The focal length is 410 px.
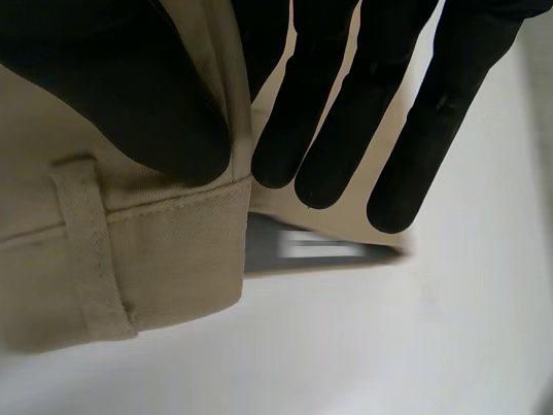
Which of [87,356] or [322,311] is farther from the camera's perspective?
[322,311]

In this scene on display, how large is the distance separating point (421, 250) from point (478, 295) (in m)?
0.12

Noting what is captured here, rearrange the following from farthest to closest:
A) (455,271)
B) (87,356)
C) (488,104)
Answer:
(488,104) > (455,271) > (87,356)

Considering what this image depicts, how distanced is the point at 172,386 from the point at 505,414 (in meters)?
0.43

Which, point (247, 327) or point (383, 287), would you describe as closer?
point (247, 327)

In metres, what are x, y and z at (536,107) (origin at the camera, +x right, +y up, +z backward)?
(0.388, 0.149, -0.615)

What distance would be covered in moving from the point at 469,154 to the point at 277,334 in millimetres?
318

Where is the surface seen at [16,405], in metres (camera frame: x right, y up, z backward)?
(-0.107, -0.082, -0.161)

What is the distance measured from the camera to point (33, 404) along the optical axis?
0.17 m

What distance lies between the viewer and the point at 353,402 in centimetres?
28.5

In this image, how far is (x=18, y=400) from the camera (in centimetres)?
16.1

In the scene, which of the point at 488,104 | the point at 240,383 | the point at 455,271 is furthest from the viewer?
the point at 488,104

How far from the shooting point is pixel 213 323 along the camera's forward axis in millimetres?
216

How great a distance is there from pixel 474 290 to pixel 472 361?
0.237 ft

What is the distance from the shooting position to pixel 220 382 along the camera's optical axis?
0.721 feet

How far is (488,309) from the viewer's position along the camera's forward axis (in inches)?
17.56

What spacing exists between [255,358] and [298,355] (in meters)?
0.03

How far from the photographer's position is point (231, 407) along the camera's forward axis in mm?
222

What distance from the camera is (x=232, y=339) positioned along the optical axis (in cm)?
22.5

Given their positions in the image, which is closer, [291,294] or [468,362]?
[291,294]

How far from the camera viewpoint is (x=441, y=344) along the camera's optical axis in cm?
36.9

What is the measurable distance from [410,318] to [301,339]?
0.13 metres

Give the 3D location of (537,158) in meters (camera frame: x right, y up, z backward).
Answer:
(0.394, 0.075, -0.620)
